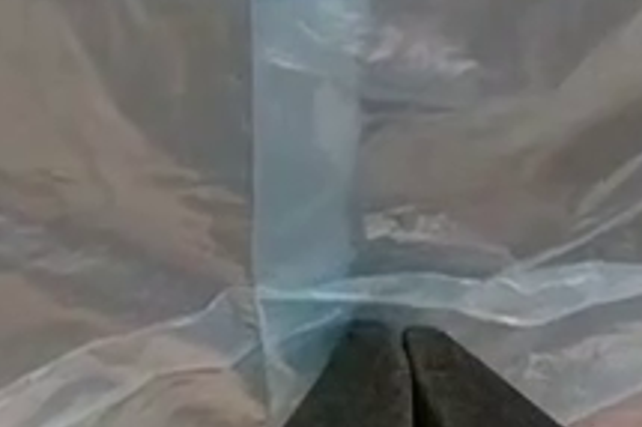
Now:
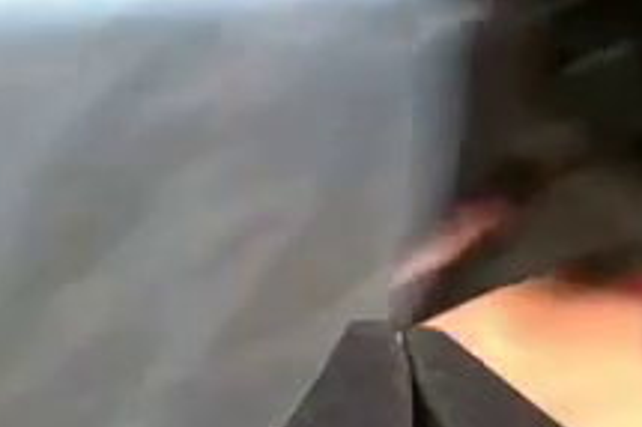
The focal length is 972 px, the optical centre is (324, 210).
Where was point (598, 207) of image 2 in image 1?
out of view
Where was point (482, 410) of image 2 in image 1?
on the gripper
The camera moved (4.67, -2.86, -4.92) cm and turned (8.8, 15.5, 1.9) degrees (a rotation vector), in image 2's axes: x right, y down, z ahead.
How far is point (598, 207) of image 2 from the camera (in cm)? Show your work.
Match in image 1: out of view, so can't triangulate
Estimated depth ≈ 22.6 cm
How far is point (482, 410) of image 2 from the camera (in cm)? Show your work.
Match in image 1: it moves with the camera, so can't triangulate
Estimated depth ≈ 8.2 cm
